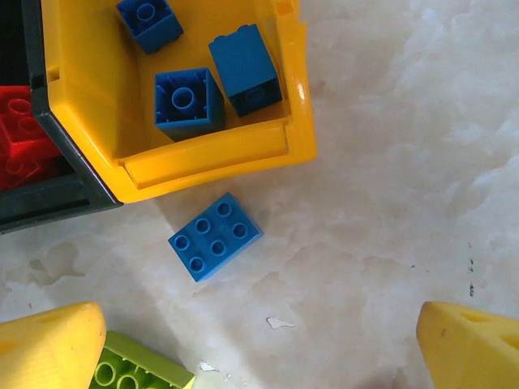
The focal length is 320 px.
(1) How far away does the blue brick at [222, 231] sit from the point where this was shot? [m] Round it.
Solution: 0.19 m
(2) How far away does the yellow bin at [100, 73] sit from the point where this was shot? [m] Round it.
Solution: 0.18 m
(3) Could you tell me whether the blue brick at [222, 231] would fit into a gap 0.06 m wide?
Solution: Yep
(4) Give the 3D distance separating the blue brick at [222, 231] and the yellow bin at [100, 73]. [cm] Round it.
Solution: 12 cm
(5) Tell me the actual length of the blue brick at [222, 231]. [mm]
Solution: 47 mm
